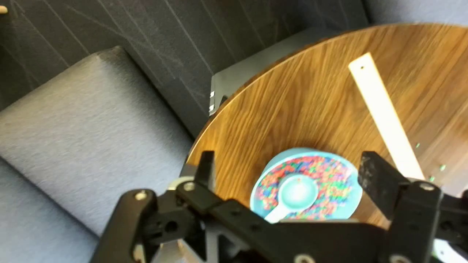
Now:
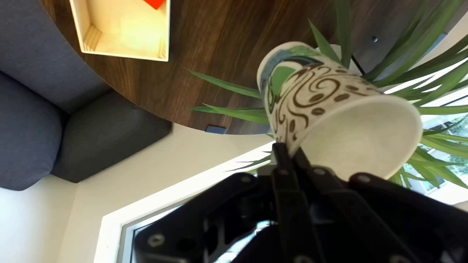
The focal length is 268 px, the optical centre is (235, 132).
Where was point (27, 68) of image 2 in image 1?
[94, 215]
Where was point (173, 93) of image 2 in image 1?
out of view
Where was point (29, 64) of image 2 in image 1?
[97, 212]
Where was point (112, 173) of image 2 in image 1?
out of view
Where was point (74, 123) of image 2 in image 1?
out of view
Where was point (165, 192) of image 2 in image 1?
out of view
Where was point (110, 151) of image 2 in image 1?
out of view
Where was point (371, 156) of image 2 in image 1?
out of view
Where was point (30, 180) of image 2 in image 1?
out of view
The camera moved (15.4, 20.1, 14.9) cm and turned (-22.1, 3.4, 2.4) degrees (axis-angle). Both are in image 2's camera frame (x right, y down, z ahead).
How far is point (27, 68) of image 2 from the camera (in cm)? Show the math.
In image 1: (94, 215)
Lens distortion: small
With the camera's turn undone = (94, 215) rotated by (22.1, -3.4, -2.4) degrees = (82, 116)
Disparity in x = 82 − 27 = 55 px
Pixels from centre = 82 − 235 = -153 px
Depth = (focal length × move right − pixels from centre × move ahead) ÷ disparity = (268 × 15.4 − (-153) × 14.9) ÷ 55 = (4127.2 − (-2279.7)) ÷ 55 = 6406.9 ÷ 55 = 116.5 cm
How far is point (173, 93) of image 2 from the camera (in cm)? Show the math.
In image 1: out of view, so can't triangulate
Depth ≈ 58.8 cm
